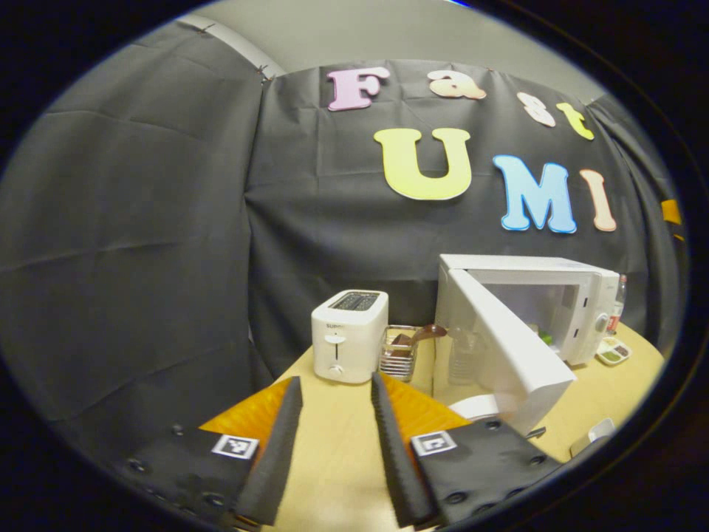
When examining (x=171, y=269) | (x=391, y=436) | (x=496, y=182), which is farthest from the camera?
(x=496, y=182)

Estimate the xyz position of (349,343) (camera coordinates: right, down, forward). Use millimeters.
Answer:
(-7, 169, 429)

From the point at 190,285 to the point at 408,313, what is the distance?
709 millimetres

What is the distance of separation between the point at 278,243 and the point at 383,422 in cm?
82.5

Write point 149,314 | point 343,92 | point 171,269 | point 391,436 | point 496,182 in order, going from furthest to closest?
point 343,92 > point 496,182 > point 171,269 > point 149,314 > point 391,436

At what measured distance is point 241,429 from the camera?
0.229ft

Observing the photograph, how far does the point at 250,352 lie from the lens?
2.708ft

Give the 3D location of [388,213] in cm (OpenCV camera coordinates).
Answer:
(11.7, -19.7, 76.8)

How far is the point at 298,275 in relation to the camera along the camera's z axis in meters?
0.851

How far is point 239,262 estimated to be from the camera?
30.54 inches

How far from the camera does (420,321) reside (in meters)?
0.784

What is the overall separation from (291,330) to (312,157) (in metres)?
0.776

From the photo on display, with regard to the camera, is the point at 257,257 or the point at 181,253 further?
the point at 257,257

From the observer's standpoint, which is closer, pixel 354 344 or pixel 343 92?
pixel 354 344

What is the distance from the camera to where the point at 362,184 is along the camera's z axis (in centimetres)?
77.2

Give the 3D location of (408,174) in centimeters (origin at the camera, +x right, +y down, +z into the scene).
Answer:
(19.0, -35.4, 74.5)

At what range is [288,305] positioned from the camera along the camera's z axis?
87.6 centimetres

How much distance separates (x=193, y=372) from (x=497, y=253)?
108.8 cm

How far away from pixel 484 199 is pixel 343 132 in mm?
600

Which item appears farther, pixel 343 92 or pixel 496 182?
pixel 343 92

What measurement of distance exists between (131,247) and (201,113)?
60.6cm

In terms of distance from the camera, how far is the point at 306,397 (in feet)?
1.286

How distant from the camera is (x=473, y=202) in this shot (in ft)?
2.361
